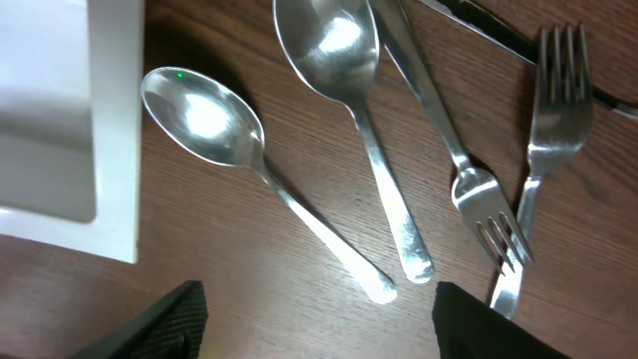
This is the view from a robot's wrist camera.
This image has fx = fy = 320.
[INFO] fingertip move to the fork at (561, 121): right by 116 millimetres, up by 33 millimetres and forward by 79 millimetres
